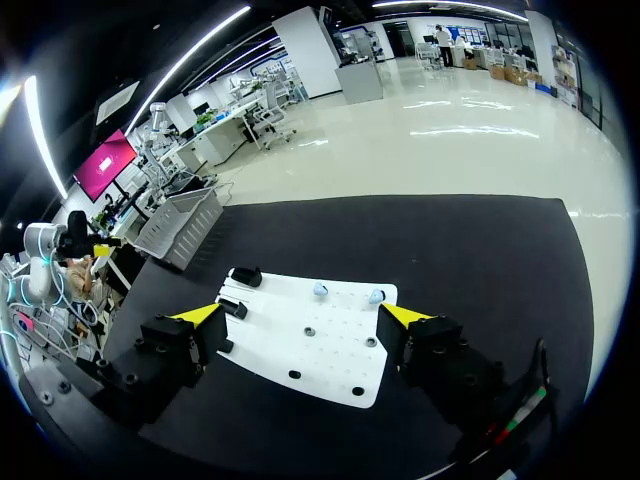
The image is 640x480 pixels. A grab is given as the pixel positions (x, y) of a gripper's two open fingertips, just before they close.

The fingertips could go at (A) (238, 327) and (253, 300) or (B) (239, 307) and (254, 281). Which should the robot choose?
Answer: A

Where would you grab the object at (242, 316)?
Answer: [[237, 328], [254, 299]]

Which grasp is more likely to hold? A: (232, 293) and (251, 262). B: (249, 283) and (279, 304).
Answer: A

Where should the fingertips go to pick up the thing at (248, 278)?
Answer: [[247, 297], [264, 266]]

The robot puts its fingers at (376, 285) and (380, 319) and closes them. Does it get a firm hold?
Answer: Yes

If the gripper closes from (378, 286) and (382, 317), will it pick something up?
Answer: Yes

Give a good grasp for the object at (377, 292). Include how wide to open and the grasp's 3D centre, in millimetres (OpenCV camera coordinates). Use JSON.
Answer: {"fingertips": [[377, 286], [380, 318]], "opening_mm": 43, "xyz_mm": [87, 83, 240]}

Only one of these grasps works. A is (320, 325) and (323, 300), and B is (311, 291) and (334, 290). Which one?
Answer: B

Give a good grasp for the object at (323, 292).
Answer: [[320, 303], [325, 281]]

